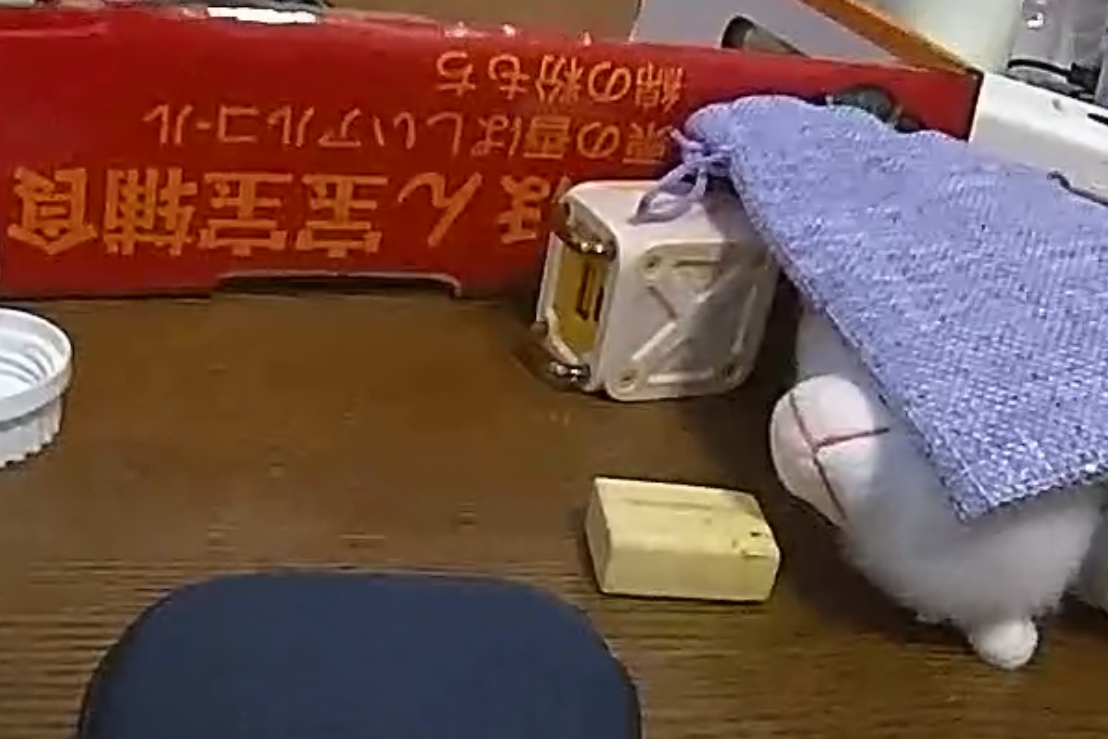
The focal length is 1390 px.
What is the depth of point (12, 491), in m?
0.249
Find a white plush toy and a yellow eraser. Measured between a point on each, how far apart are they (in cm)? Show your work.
White plush toy: at (945, 557), depth ~ 21.8 cm
Yellow eraser: at (680, 539), depth ~ 23.6 cm
Gap across the image ~ 4.2 cm
Depth gap = 23.6 - 21.8 = 1.8 cm
Straight-line distance = sqrt(gap across the image**2 + depth gap**2) = sqrt(4.2**2 + 1.8**2) = 4.6 cm
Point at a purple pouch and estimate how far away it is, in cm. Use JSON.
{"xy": [1038, 298], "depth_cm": 22.8}
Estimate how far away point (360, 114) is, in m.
0.298
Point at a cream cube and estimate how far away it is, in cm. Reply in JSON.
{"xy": [657, 298], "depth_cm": 28.6}
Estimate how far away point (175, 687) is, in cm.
16.0
